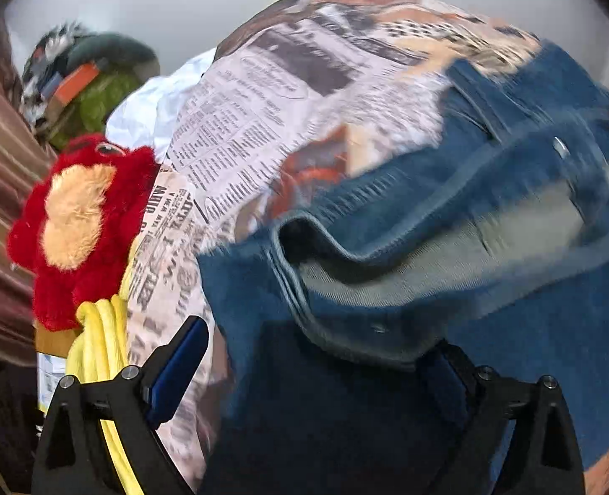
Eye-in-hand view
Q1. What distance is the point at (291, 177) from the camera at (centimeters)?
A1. Depth: 17.4 cm.

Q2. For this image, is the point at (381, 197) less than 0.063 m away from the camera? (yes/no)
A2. No

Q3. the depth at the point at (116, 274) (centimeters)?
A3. Roughly 24.9 cm from the viewpoint.

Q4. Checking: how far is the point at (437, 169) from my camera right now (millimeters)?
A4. Around 134 mm.

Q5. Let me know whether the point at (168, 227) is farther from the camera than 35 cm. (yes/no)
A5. No

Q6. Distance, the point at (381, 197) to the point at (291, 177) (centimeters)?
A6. Somewhere around 6.5 cm.

